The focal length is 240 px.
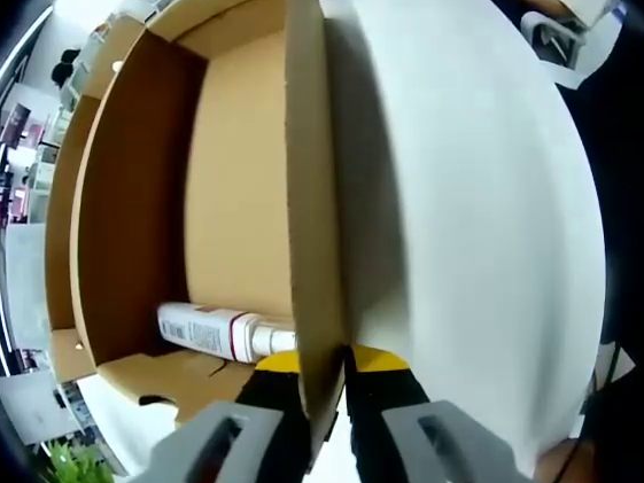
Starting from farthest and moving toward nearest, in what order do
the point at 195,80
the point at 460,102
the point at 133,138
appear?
the point at 195,80 > the point at 133,138 > the point at 460,102

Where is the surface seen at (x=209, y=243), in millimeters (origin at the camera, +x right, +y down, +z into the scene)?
(-91, 2, 182)

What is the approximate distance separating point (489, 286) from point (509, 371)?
0.224 ft

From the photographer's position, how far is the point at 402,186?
0.461 feet

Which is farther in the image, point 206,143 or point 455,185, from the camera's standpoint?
point 206,143

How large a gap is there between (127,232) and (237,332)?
12.5 cm

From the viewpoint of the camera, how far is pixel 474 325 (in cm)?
12.4

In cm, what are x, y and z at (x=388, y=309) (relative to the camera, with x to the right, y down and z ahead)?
(4.0, 4.1, 14.0)

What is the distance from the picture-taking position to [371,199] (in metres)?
0.15

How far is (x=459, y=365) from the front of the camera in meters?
0.12

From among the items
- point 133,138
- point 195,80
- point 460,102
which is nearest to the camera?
point 460,102

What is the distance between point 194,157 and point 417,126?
7.39 inches

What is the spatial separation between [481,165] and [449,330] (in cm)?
10.7

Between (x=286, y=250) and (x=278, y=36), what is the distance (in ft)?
0.68

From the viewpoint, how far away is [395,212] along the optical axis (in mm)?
141

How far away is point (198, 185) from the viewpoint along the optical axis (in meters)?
0.19

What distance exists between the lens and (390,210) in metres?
0.14

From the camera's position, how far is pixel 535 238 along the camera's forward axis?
113 mm

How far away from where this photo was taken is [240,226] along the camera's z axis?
0.569 feet

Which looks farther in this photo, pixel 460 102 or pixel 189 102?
pixel 189 102

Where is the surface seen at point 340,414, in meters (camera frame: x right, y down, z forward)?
(0.013, 0.126, 0.144)

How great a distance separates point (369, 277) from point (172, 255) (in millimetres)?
174

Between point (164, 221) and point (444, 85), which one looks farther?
point (164, 221)
